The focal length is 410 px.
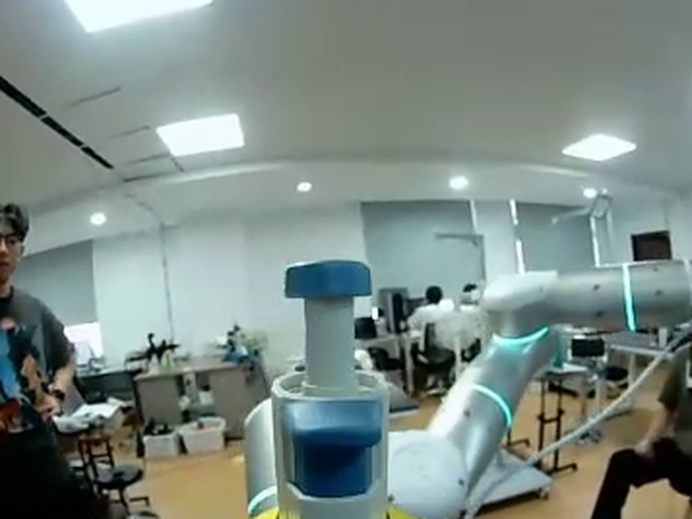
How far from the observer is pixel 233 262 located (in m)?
5.162

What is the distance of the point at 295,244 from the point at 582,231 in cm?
474.3

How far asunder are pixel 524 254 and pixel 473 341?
10.346ft

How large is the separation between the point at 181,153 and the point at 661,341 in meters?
4.211

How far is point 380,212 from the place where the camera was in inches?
225.30

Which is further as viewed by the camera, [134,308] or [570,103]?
[134,308]

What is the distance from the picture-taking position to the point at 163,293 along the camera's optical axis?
16.286 ft

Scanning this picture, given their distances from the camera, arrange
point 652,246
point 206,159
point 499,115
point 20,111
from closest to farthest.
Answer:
point 20,111 → point 499,115 → point 206,159 → point 652,246

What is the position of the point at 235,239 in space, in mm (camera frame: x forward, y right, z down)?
(5205, -1409, -296)

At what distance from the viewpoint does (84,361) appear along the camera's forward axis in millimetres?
4583

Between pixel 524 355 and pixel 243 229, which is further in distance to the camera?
pixel 243 229

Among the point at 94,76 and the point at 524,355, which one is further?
the point at 94,76

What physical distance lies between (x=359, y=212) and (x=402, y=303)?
1.372 m

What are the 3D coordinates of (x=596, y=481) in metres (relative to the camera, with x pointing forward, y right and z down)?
(2.013, 1.656, 1.311)

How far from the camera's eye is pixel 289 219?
539.4 cm

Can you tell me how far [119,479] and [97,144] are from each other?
233.1 centimetres

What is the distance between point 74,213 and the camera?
3.649 meters

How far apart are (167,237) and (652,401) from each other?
6.111m

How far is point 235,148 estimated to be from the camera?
3380mm

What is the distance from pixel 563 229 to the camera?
20.225 ft

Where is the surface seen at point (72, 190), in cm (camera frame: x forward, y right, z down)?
(329.2, -255.0, -81.5)

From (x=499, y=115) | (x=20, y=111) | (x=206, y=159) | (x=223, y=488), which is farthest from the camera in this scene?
(x=206, y=159)

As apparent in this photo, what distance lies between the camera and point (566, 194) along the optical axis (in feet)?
17.871
